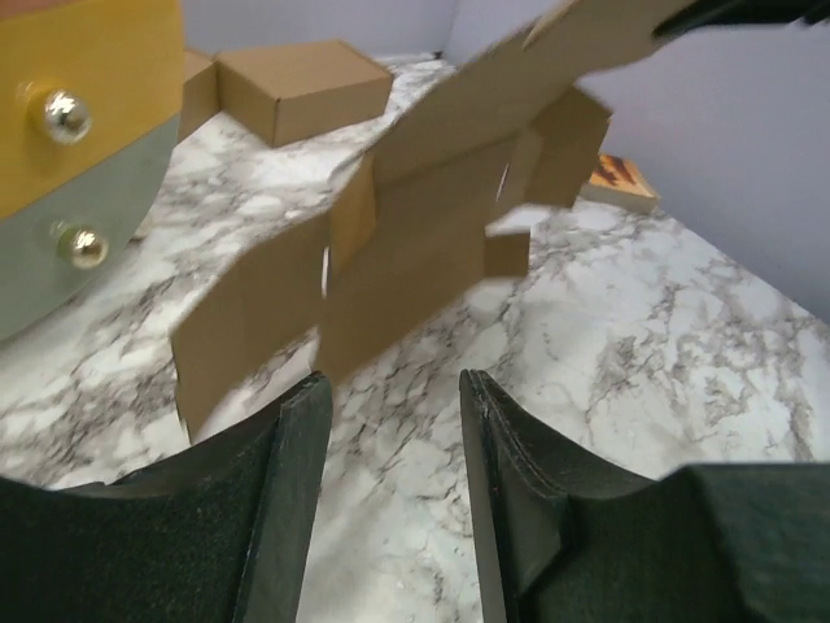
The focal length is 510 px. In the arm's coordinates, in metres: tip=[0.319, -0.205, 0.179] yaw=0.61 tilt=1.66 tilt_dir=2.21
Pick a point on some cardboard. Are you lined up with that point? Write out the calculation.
Cardboard: pixel (200, 104)
Spot straight below the gripper: (308, 575)
Error right in the picture ≈ -0.164 m
Error up in the picture ≈ 0.388 m
Picture right, in the arm's axes = (cos(yaw), sin(yaw)) = (cos(0.61), sin(0.61)) = (0.820, 0.573)
Picture up, in the arm's axes = (-sin(yaw), cos(yaw)) = (-0.573, 0.820)
Move = error right * picture right + error up * picture up = -0.164 * (0.820, 0.573) + 0.388 * (-0.573, 0.820) = (-0.357, 0.224) m
Goal = tip + move = (0.319, -0.205) + (-0.357, 0.224) = (-0.038, 0.019) m
Length of the move = sqrt((-0.357)^2 + 0.224^2) = 0.421 m
Lined up (within 0.02 m)? 0.421 >= 0.02, so no
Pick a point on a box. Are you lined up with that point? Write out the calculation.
Box: pixel (298, 91)
Spot straight below the gripper: (308, 575)
Error right in the picture ≈ -0.080 m
Error up in the picture ≈ 0.413 m
Picture right, in the arm's axes = (cos(yaw), sin(yaw)) = (cos(0.61), sin(0.61)) = (0.820, 0.573)
Picture up, in the arm's axes = (-sin(yaw), cos(yaw)) = (-0.573, 0.820)
Move = error right * picture right + error up * picture up = -0.080 * (0.820, 0.573) + 0.413 * (-0.573, 0.820) = (-0.302, 0.293) m
Goal = tip + move = (0.319, -0.205) + (-0.302, 0.293) = (0.017, 0.088) m
Length of the move = sqrt((-0.302)^2 + 0.293^2) = 0.421 m
Lined up (within 0.02 m)? 0.421 >= 0.02, so no
